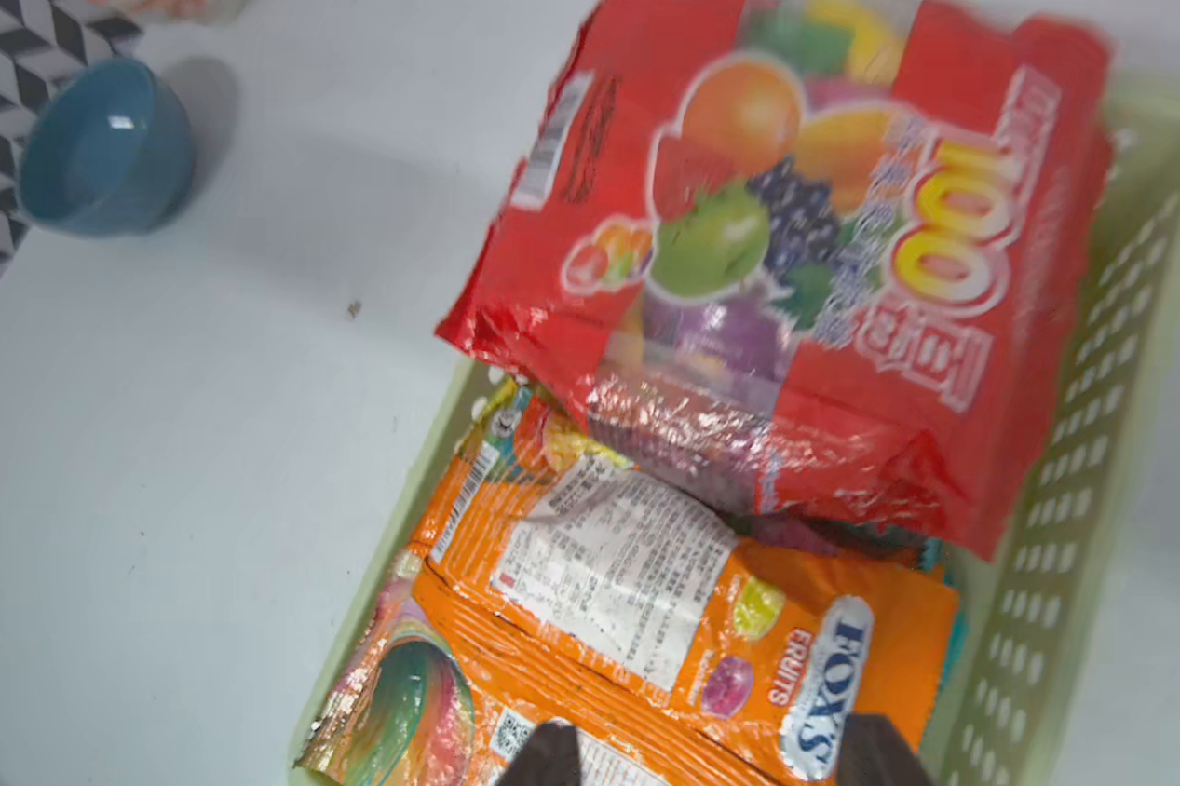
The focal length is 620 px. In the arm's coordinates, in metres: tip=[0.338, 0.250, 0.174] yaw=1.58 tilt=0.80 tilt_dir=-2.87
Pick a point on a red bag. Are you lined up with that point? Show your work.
Red bag: at (793, 265)
Going straight down, the gripper lands at: (762, 676)
Gap right in the image ~ 0.015 m
Gap up in the image ~ 0.099 m
Image right, in the arm's axes = (cos(yaw), sin(yaw)) = (cos(1.58), sin(1.58)) = (-0.009, 1.000)
Image up, in the arm's axes = (-sin(yaw), cos(yaw)) = (-1.000, -0.009)
Move = gap right * image right + gap up * image up = 0.015 * (-0.009, 1.000) + 0.099 * (-1.000, -0.009) = (-0.099, 0.014) m
Goal = tip + move = (0.338, 0.250) + (-0.099, 0.014) = (0.239, 0.264) m
Length of the move = sqrt((-0.099)**2 + 0.014**2) = 0.100 m
Lined up (within 0.02 m)? 0.100 >= 0.02, so no
